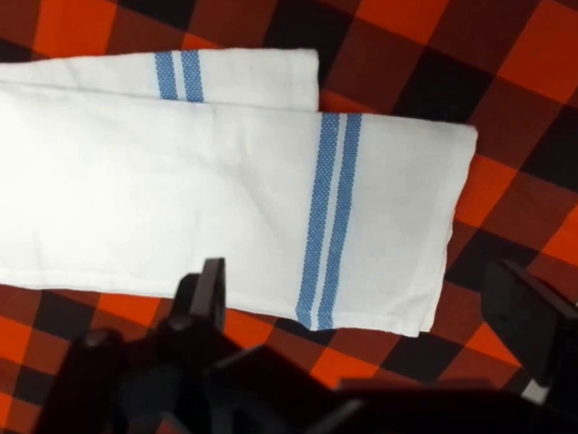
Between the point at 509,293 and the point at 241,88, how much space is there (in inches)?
7.02

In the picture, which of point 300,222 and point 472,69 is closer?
point 472,69

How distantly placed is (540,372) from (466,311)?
18.8 cm

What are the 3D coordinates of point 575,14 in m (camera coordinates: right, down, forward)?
(0.144, -0.102, 0.246)

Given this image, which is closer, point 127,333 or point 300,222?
point 300,222

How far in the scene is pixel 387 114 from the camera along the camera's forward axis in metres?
0.271

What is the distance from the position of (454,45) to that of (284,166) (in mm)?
111

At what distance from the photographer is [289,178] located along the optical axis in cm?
27.9

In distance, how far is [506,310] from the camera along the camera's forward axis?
151 mm

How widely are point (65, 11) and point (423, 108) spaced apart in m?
0.207

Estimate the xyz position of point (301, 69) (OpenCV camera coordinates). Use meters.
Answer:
(0.007, -0.081, 0.259)

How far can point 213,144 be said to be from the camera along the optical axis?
273 mm

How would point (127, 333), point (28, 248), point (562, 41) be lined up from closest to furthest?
point (562, 41)
point (28, 248)
point (127, 333)

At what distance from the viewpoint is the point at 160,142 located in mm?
273

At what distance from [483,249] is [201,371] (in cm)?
24.4

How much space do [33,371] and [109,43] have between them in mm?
265

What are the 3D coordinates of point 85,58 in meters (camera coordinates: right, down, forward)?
(-0.117, -0.091, 0.264)

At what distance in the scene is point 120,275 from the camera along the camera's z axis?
1.028 feet

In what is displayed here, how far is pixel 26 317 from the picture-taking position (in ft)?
1.129

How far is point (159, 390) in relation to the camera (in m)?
0.109

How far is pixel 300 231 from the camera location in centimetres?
29.3

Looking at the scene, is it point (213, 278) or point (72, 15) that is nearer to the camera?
point (213, 278)

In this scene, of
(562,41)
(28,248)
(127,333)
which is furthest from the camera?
(127,333)
